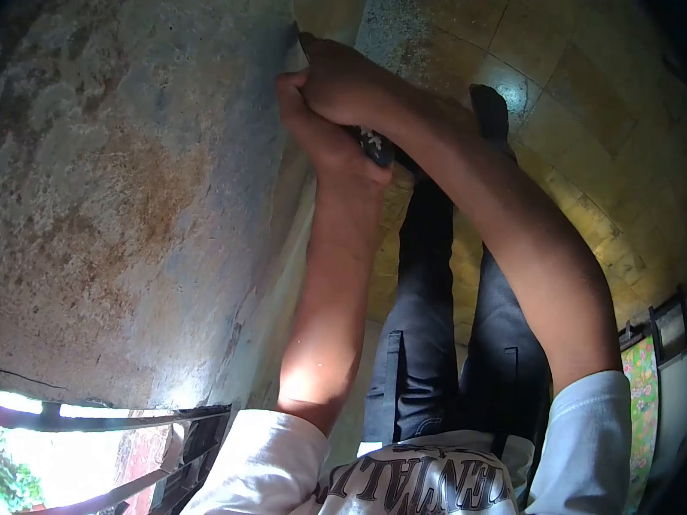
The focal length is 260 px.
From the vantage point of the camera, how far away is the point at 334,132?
0.603ft

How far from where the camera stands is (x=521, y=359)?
0.33m

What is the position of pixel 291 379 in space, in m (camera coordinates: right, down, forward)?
(-0.054, 0.131, 0.258)

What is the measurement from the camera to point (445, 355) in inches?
18.40

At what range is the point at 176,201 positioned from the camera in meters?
0.15

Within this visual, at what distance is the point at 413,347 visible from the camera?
472mm

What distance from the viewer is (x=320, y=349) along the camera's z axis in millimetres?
241

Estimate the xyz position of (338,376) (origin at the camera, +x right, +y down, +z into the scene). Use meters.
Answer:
(-0.004, 0.123, 0.252)

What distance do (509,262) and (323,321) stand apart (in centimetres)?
16.3

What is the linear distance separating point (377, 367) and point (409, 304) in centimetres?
14.2

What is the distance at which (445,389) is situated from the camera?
42.1cm

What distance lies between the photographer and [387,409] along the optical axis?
16.14 inches

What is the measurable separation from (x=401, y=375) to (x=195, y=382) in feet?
1.13

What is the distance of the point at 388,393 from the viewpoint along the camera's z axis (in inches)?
16.77

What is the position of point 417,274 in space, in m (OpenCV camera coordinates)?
(0.161, 0.036, 0.558)
